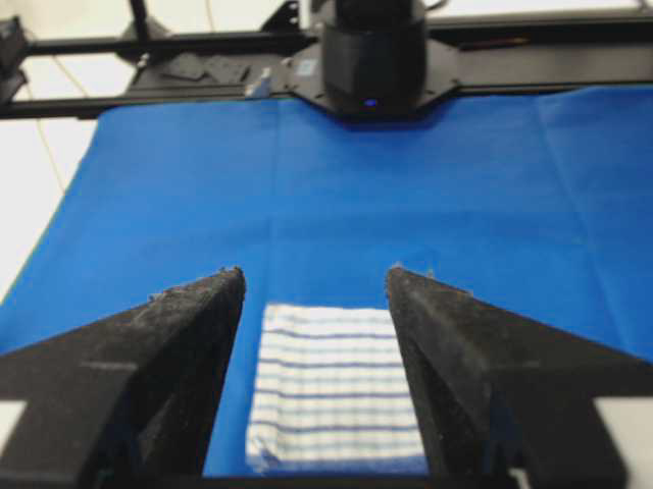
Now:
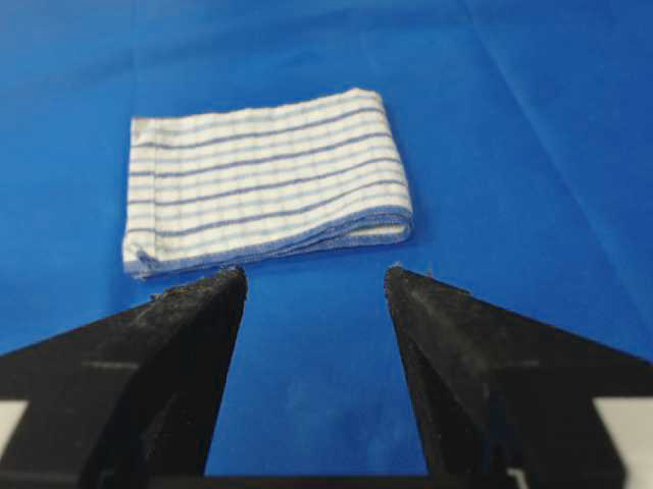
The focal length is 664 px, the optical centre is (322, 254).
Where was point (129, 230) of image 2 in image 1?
[257, 425]
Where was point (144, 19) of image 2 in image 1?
[280, 190]
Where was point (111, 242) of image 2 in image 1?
[238, 429]
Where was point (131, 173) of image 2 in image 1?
[261, 360]
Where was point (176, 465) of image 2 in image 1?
on the gripper
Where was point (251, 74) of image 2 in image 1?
[373, 267]
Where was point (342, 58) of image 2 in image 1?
[458, 264]
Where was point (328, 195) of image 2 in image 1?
hidden
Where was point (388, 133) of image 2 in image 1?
hidden
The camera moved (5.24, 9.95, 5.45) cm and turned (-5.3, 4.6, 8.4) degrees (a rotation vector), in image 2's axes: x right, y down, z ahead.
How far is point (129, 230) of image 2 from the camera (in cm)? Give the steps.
In image 1: (257, 425)
Lens distortion: small
With the camera's turn undone = (257, 425) rotated by (5.3, -4.6, -8.4) degrees = (226, 374)
Shift in y = 374 − 230 = 144 px
Pixels from centre = 374 − 254 = 120 px
Depth = (focal length × move down − pixels from centre × move ahead) ÷ shift = (664 × 9.95 − 120 × 5.45) ÷ 144 = (6606.8 − 654) ÷ 144 = 5952.8 ÷ 144 = 41.3 cm
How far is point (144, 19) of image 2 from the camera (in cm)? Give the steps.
In image 1: (280, 190)
Lens distortion: small
With the camera's turn undone = (280, 190) rotated by (5.3, -4.6, -8.4) degrees = (212, 138)
Shift in y = 138 − 19 = 119 px
Pixels from centre = 138 − 254 = -116 px
Depth = (focal length × move down − pixels from centre × move ahead) ÷ shift = (664 × 9.95 − (-116) × 5.45) ÷ 119 = (6606.8 − (-632.2)) ÷ 119 = 7239 ÷ 119 = 60.8 cm
